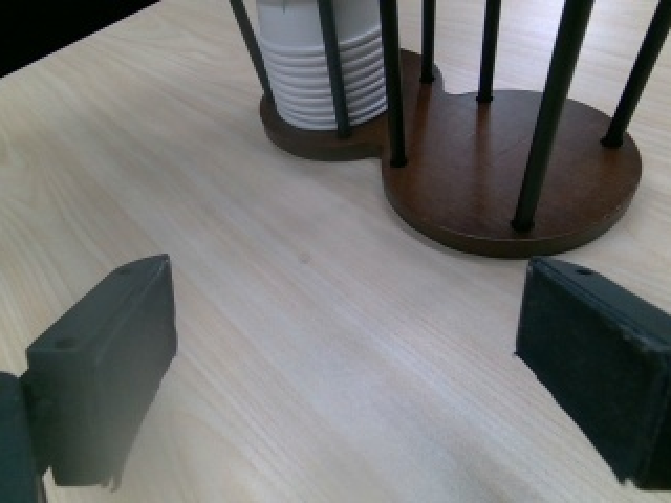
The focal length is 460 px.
What's the front-to-back distance from the spot at pixel column 372, row 378 to the cup holder at column 491, row 158, relative to the camera? Reply in plain English. Taking the spot at pixel column 372, row 378 as the reference, the cup holder at column 491, row 158 is farther away by 5.1 cm.
Next: the spot at pixel column 554, row 296 or the spot at pixel column 426, row 22, which is closer to the camera? Reply in plain English. Between the spot at pixel column 554, row 296 and the spot at pixel column 426, row 22, the one closer to the camera is the spot at pixel column 554, row 296.
For the spot at pixel column 355, row 78 and the spot at pixel column 185, row 59, whose distance to the camera is larger? Reply in plain English. Of the spot at pixel column 355, row 78 and the spot at pixel column 185, row 59, the one sitting further away is the spot at pixel column 185, row 59.
How far apart are the spot at pixel column 355, row 78 and the spot at pixel column 554, row 296 in real space, point to point? Reply in plain English. The distance from the spot at pixel column 355, row 78 to the spot at pixel column 554, row 296 is 16.7 cm.
What distance is there between the cup holder at column 491, row 158 and the spot at pixel column 196, row 57? Reply in plain English. The estimated distance from the spot at pixel column 196, row 57 to the cup holder at column 491, row 158 is 26.5 cm.
How far does the camera sit from the spot at pixel column 196, row 57? Reply in plain English. The spot at pixel column 196, row 57 is at a depth of 36.2 cm.
Distance of the spot at pixel column 474, row 369 from the lens? Reply in plain English. From the viewpoint of this photo, the spot at pixel column 474, row 369 is 15.6 cm away.
Distance, the spot at pixel column 372, row 378 to the spot at pixel column 474, row 369? Reply in plain English. Going straight from the spot at pixel column 372, row 378 to the spot at pixel column 474, row 369 covers 3.4 cm.
